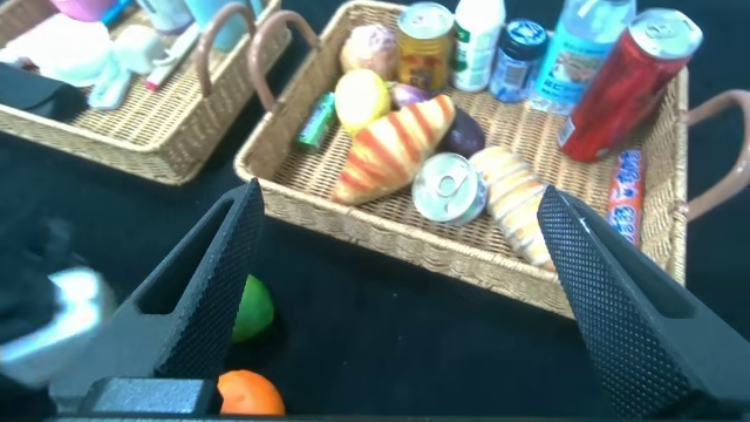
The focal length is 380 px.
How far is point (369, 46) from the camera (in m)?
0.459
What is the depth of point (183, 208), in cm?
43.2
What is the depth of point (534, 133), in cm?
44.5
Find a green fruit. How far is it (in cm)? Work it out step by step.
Location: (253, 320)
Opposite edges: (249, 337), (263, 285)
Apparent span = √((263 − 249)² + (337 − 285)²) = 54 px
Real span ≈ 4.6 cm
Depth = focal length × real span ÷ apparent span = 380 × 4.6 ÷ 54 = 32.4 cm
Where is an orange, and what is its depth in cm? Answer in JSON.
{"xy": [251, 396], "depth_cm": 28.8}
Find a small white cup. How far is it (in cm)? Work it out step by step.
Location: (138, 46)
Opposite edges: (122, 62), (157, 35)
Apparent span = √((157 − 122)² + (62 − 35)²) = 44 px
Real span ≈ 6.1 cm
Depth = focal length × real span ÷ apparent span = 380 × 6.1 ÷ 44 = 52.7 cm
